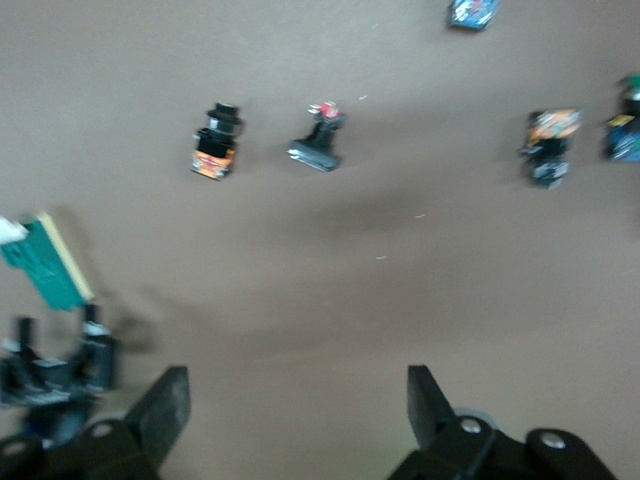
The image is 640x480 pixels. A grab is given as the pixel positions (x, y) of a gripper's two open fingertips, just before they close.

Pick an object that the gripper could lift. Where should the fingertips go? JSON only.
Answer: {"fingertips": [[517, 149], [570, 149]]}

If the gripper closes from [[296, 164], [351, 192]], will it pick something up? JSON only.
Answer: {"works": false, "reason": "slips"}

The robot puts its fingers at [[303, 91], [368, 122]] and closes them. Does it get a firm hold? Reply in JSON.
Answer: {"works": false, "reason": "slips"}

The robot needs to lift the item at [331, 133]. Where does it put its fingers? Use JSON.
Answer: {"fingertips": [[293, 125], [347, 159]]}

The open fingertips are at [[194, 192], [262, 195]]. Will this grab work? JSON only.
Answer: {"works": false, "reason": "misses"}

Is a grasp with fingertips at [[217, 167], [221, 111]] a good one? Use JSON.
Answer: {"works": false, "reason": "too_narrow"}

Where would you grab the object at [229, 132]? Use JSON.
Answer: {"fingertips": [[192, 131], [245, 149]]}

